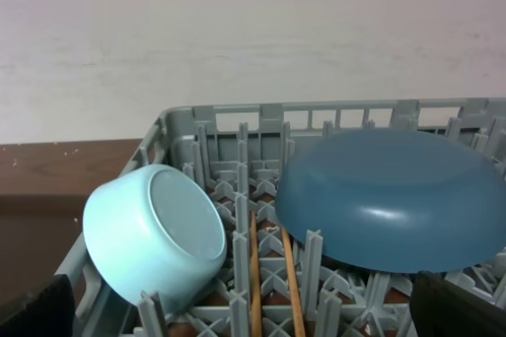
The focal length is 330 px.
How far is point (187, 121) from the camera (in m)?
0.465
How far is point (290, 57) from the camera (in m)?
0.559
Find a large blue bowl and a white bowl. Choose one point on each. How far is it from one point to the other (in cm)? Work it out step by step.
Large blue bowl: pixel (401, 193), depth: about 23.7 cm
White bowl: pixel (155, 238), depth: about 21.6 cm
Difference across the image: about 17.4 cm
Depth difference = 23.7 - 21.6 = 2.1 cm
Straight-line distance = sqrt(difference across the image^2 + depth difference^2) = sqrt(17.4^2 + 2.1^2) = 17.5 cm
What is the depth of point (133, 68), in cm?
56.4
